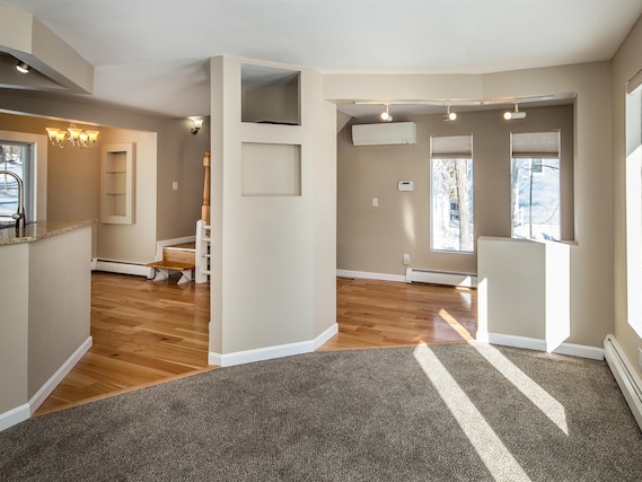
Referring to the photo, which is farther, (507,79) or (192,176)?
(192,176)

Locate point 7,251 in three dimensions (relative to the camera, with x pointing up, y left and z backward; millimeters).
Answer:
(-56, 1740, -2271)

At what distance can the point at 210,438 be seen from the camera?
2163 millimetres

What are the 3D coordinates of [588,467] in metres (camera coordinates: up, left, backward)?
(-1.05, -1.23, -1.93)

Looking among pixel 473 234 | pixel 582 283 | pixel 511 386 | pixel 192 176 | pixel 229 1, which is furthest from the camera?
pixel 192 176

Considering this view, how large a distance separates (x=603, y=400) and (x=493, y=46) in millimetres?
2434

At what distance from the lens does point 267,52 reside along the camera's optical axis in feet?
9.86

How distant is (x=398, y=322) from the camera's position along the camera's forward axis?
4.27 metres

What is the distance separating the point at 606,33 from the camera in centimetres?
269

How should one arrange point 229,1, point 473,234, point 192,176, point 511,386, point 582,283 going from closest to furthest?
point 229,1 → point 511,386 → point 582,283 → point 473,234 → point 192,176

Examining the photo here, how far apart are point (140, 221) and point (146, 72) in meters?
3.22

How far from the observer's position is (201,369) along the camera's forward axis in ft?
10.1

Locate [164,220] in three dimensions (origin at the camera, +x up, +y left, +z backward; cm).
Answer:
(32, 244, -641)

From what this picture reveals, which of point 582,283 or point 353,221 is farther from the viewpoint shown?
point 353,221

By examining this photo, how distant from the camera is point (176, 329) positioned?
13.1 ft

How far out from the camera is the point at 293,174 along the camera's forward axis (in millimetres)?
3423

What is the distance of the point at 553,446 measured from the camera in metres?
2.10

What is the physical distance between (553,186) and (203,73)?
432cm

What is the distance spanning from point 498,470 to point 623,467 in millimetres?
585

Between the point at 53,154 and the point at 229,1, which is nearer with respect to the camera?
the point at 229,1

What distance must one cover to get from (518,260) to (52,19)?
3752 mm

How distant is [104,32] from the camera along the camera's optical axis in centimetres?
268

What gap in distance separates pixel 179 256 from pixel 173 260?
0.50ft
